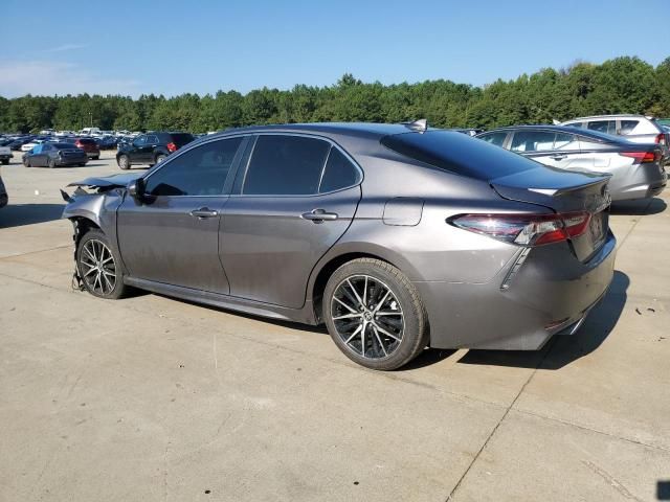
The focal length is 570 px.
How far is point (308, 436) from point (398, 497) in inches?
26.7

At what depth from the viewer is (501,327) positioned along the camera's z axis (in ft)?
10.9

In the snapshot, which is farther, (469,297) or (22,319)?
(22,319)

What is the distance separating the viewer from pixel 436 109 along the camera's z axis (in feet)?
246

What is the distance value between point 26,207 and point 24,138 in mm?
59189

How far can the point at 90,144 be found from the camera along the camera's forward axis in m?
34.9

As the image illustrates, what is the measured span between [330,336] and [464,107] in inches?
2853

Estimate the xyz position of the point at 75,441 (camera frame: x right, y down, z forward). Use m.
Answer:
(-1.41, 1.04, 3.09)

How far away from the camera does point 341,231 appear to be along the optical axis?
148 inches

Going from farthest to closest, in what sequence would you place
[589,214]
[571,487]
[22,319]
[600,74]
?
[600,74], [22,319], [589,214], [571,487]

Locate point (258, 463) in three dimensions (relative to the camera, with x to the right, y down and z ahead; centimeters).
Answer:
(-38, 106, 283)

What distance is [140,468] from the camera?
2834 millimetres

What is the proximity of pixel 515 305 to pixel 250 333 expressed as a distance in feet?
7.22

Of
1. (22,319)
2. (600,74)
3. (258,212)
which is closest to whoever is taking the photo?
(258,212)

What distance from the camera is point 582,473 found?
2.64 meters

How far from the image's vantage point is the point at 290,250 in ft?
13.2

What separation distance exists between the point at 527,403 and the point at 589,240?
111cm

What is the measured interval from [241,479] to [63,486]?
85cm

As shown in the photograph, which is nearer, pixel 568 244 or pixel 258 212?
pixel 568 244

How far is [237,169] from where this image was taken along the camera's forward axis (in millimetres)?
4480

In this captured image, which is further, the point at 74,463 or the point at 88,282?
the point at 88,282

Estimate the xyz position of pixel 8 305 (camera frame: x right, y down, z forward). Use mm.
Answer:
(-3174, 535, 5516)

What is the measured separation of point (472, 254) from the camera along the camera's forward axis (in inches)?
129
